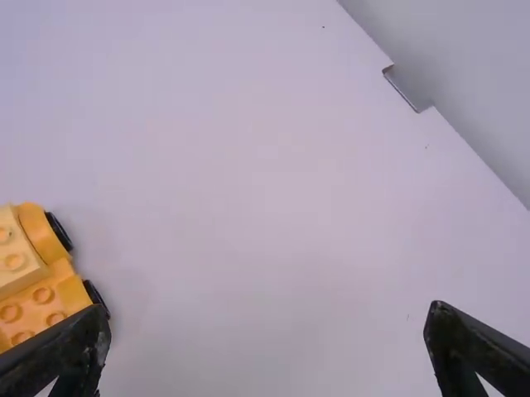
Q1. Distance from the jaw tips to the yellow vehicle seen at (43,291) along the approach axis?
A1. 2.6 in more.

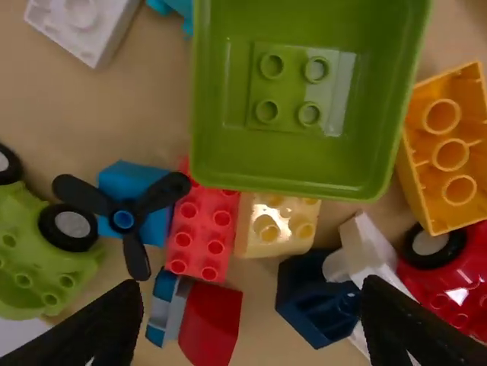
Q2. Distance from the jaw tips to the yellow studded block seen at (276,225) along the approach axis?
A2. 1.5 in more.

